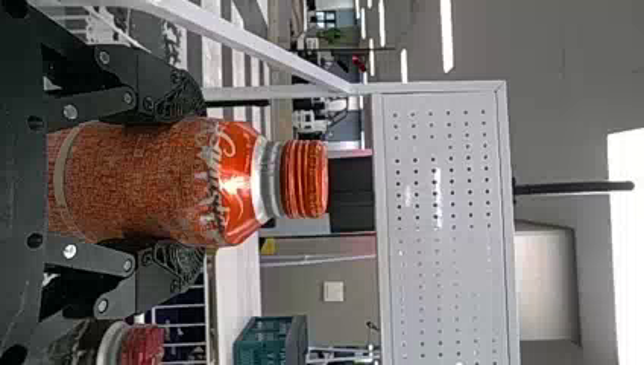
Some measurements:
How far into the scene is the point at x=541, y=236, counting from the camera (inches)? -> 80.5 in
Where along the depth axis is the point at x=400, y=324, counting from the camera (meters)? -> 0.468 m
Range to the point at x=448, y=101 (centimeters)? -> 46.1 cm
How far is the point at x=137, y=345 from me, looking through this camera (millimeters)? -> 266 mm
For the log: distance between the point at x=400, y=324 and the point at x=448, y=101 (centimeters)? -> 32.4 cm
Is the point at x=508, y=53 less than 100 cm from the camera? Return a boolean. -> false
